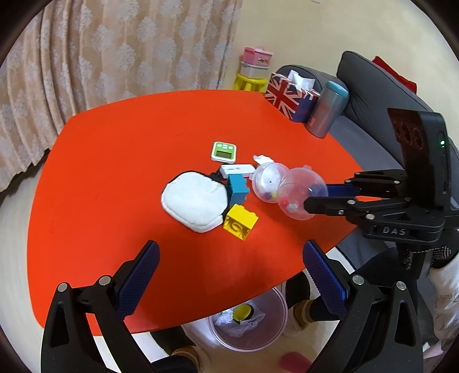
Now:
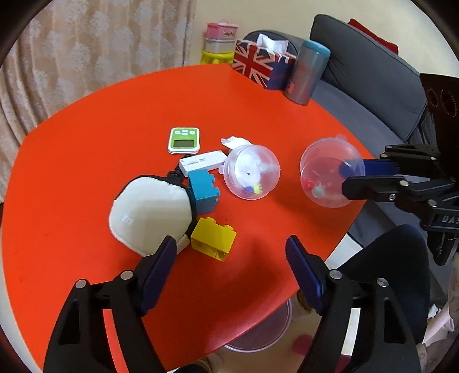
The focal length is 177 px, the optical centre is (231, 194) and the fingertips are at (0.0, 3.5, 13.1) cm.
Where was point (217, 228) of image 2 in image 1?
[245, 212]
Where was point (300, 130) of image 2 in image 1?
[315, 158]
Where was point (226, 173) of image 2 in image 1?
[254, 180]
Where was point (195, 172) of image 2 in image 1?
[233, 175]
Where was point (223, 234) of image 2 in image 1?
[249, 216]
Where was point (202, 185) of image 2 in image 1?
[238, 183]
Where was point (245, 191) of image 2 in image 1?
[266, 195]
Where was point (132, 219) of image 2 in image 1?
[182, 199]
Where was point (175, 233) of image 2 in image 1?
[214, 213]
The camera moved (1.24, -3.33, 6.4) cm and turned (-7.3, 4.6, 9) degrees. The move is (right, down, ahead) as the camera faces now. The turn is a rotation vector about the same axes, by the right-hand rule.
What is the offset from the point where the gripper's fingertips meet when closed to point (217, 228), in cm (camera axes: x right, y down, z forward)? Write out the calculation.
In image 1: (245, 212)
Lens distortion: small
Corrected for the turn = (245, 212) rotated by (7.3, -4.6, -9) degrees = (232, 188)
Disparity in y = 188 − 228 = -40 px
Pixels from centre = 188 − 194 = -6 px
Depth = (focal length × move down − pixels from centre × move ahead) / disparity = (177 × (-3.33) − (-6) × 6.4) / (-40) = (-589.41 − (-38.4)) / (-40) = -551.01 / (-40) = 13.8 cm
Right of the camera = (x − centre x) × depth / focal length = (217 − 231) × 13.8 / 177 = -1.1 cm
Down from the camera = (y − centre y) × depth / focal length = (228 − 194) × 13.8 / 177 = 2.7 cm
Offset = (right, down, depth) − fingertips = (-1.1, 2.7, 13.8) − (0.0, 3.5, 13.1) = (-1.1, -0.8, 0.7) cm
Would the fingertips close on that exact spot? maybe
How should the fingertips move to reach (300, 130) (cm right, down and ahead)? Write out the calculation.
In image 1: (315, 158)
Lens distortion: too large to triangulate
Depth ≈ 29.0 cm
Right of the camera ≈ 12.5 cm
Down from the camera ≈ -11.7 cm
Offset = (right, down, depth) − fingertips = (12.5, -11.7, 29.0) − (0.0, 3.5, 13.1) = (12.5, -15.2, 15.9) cm
Would the fingertips close on that exact spot? no
